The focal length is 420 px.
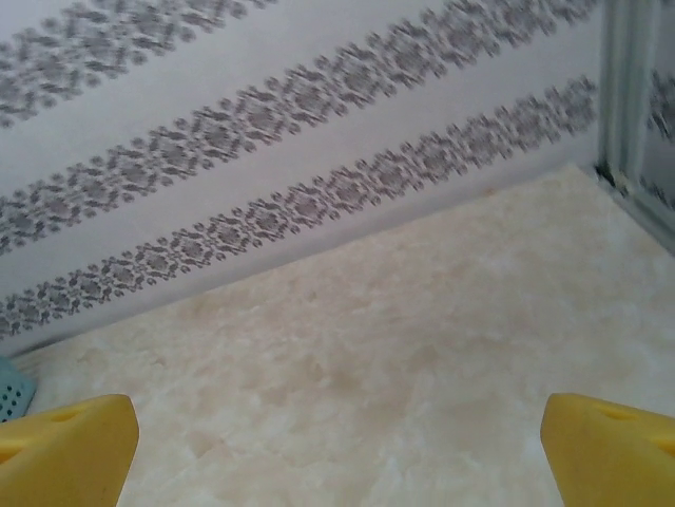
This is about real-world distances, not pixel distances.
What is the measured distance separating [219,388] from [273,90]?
0.34 meters

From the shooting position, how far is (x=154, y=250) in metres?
0.59

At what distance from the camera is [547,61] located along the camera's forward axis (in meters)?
0.46

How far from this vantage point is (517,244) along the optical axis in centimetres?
47.0

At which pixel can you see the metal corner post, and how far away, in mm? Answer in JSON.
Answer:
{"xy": [633, 95], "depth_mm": 461}

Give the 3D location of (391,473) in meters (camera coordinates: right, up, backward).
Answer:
(0.045, -0.178, -0.341)

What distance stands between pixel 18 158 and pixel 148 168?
15.0 centimetres

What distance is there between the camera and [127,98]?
461mm

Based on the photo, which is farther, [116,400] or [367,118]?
[367,118]

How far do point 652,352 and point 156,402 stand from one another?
20.13 inches

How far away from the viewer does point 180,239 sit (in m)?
0.58

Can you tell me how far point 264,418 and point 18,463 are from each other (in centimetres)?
38.7

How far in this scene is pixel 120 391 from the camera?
0.54 m

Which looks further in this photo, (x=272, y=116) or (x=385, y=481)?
(x=272, y=116)

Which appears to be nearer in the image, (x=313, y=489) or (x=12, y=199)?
(x=313, y=489)

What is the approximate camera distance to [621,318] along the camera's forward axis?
1.189 feet

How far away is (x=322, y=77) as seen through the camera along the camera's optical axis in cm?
46.0

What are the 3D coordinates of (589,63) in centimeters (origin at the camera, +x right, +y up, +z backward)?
(28.4, 21.9, -46.4)
